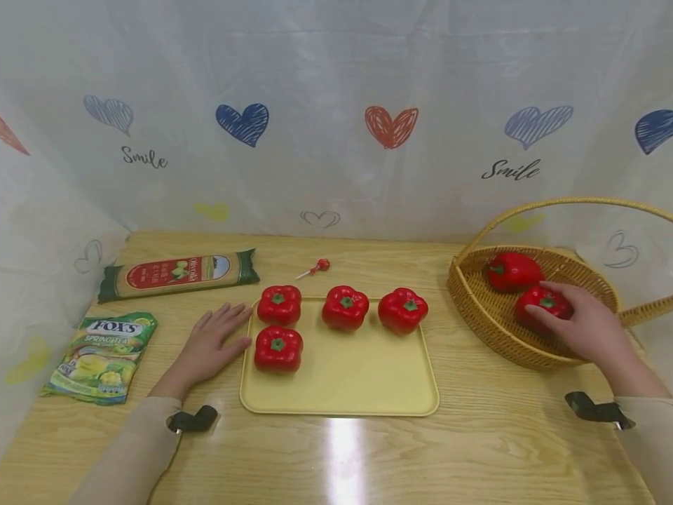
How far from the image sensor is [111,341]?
493mm

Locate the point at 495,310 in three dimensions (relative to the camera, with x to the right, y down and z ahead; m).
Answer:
(0.295, 0.122, 0.653)

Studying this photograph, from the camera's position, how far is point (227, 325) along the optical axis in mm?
531

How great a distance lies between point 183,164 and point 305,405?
48.0 cm

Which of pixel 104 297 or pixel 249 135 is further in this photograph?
pixel 104 297

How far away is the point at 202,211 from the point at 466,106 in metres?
0.506

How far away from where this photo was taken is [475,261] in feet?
2.180

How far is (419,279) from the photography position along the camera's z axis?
2.288 ft

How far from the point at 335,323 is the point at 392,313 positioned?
94 mm

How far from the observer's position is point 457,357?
0.586m

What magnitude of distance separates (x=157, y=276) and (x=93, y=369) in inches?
7.97

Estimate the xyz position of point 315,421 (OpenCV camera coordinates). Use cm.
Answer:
(-3.2, 27.7, 48.1)

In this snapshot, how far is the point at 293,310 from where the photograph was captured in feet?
1.696

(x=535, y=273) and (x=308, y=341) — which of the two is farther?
(x=535, y=273)

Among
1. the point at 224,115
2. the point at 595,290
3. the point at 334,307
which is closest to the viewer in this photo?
the point at 224,115

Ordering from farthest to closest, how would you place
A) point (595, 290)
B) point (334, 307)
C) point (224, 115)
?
point (595, 290)
point (334, 307)
point (224, 115)

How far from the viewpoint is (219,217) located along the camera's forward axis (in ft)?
2.193

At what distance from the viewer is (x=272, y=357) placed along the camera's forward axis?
0.457 meters

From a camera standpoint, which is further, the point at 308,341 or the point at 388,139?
the point at 308,341

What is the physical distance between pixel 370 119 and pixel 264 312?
1.164ft

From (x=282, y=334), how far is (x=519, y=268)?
0.455 m

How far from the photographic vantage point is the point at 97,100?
1.418ft

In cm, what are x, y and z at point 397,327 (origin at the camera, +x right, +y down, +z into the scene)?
(9.8, 13.7, 55.1)
